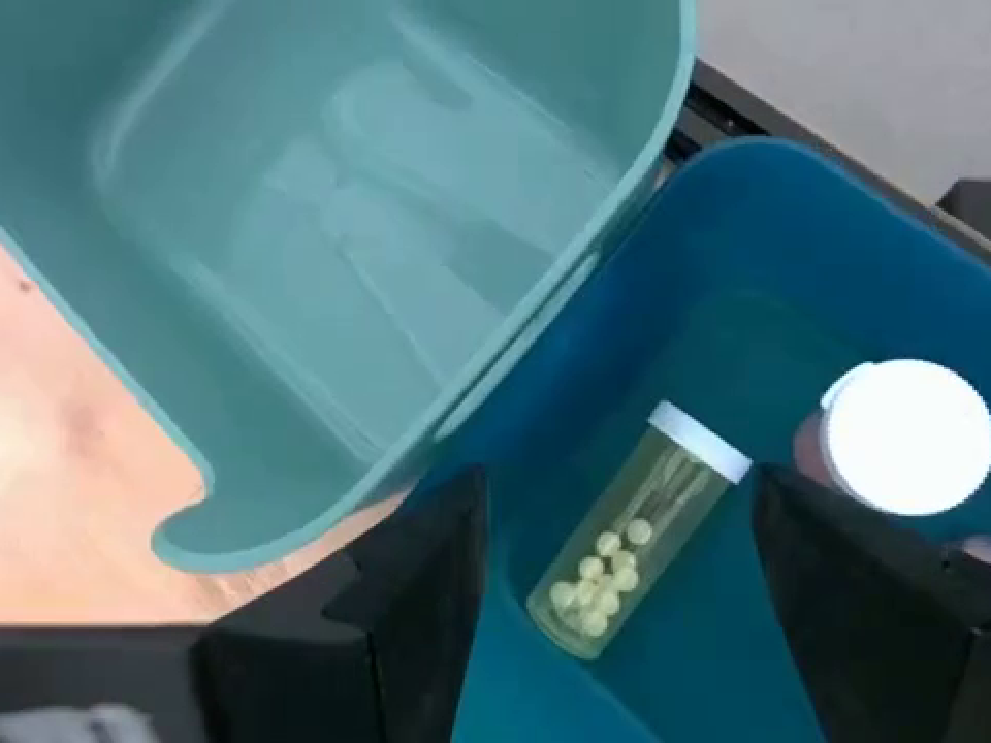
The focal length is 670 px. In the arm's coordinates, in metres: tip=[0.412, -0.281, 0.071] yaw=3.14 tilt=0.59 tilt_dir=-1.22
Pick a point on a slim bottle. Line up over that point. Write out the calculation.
Slim bottle: pixel (682, 467)
Going straight down, the gripper lands at: (648, 493)
Error right in the image ≈ 0.008 m
Error up in the image ≈ 0.006 m
Image right, in the arm's axes = (cos(yaw), sin(yaw)) = (cos(3.14), sin(3.14)) = (-1.000, 0.002)
Image up, in the arm's axes = (-sin(yaw), cos(yaw)) = (-0.002, -1.000)
Move = error right × image right + error up × image up = 0.008 × (-1.000, 0.002) + 0.006 × (-0.002, -1.000) = (-0.008, -0.006) m
Goal = tip + move = (0.412, -0.281) + (-0.008, -0.006) = (0.404, -0.287) m
Distance to move = √((-0.008)² + (-0.006)²) = 0.010 m
Lined up before the move (within 0.02 m)? 0.010 < 0.02, so yes
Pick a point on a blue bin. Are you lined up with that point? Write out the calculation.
Blue bin: pixel (773, 279)
Going straight down, the gripper lands at: (648, 493)
Error right in the image ≈ 0.032 m
Error up in the image ≈ 0.054 m
Image right, in the arm's axes = (cos(yaw), sin(yaw)) = (cos(3.14), sin(3.14)) = (-1.000, 0.002)
Image up, in the arm's axes = (-sin(yaw), cos(yaw)) = (-0.002, -1.000)
Move = error right × image right + error up × image up = 0.032 × (-1.000, 0.002) + 0.054 × (-0.002, -1.000) = (-0.032, -0.054) m
Goal = tip + move = (0.412, -0.281) + (-0.032, -0.054) = (0.380, -0.335) m
Distance to move = √((-0.032)² + (-0.054)²) = 0.063 m
Lined up (within 0.02 m)? 0.063 ≥ 0.02, so no
